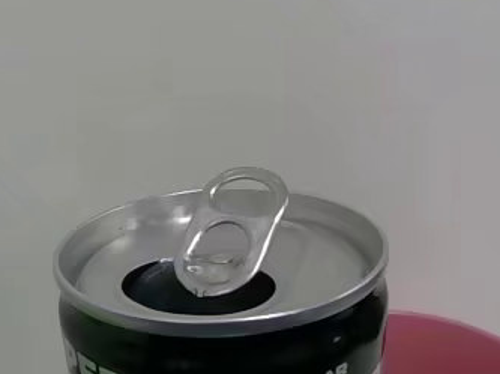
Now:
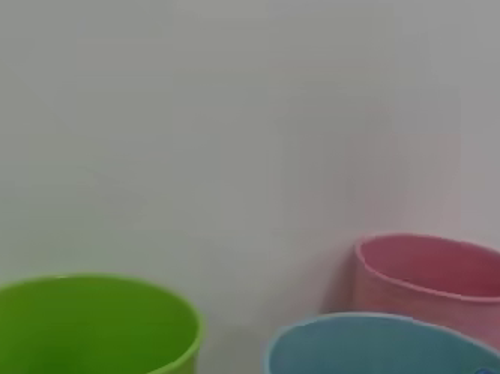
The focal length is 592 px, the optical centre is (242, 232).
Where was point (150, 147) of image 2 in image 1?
out of view
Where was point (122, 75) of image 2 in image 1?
out of view
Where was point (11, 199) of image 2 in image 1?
out of view
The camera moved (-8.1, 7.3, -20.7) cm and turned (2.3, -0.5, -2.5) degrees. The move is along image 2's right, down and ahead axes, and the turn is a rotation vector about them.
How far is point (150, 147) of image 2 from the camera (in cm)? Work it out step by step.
Same point in image 1: out of view, so can't triangulate
Depth by eye: about 45.6 cm
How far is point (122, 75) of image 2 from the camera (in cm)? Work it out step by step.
Same point in image 1: out of view, so can't triangulate
Depth by eye: about 42.9 cm
